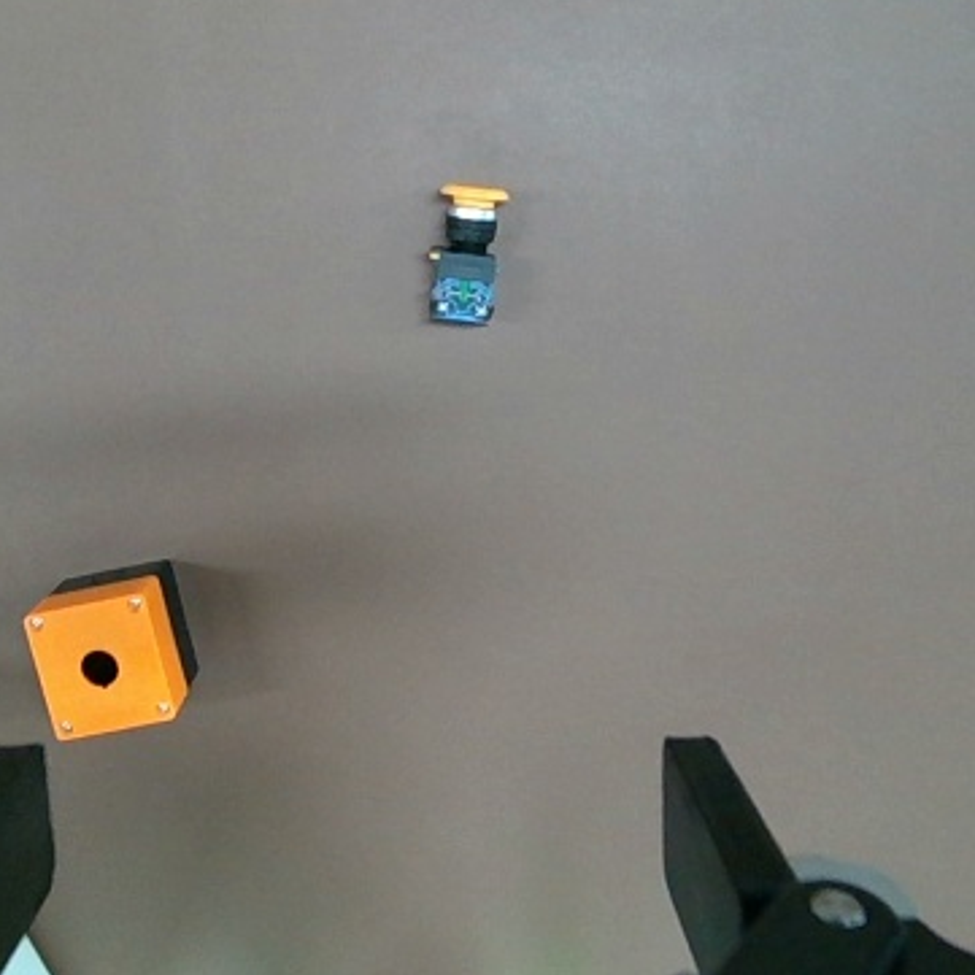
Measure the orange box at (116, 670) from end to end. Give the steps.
Physical span ~ 9.0 cm
Edges: (93, 576), (131, 728)
Span in pixels = sqrt((131 - 93)**2 + (728 - 576)**2) = 157 px
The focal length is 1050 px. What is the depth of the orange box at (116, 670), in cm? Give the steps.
Distance = focal length * physical span / span in pixels = 1050 * 9.0 / 157 = 60.2 cm
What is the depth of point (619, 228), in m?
0.61
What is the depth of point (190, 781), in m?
0.67
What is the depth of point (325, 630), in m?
0.65
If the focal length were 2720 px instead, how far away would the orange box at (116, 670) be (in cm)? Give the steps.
Distance = focal length * physical span / span in pixels = 2720 * 9.0 / 157 = 155.9 cm
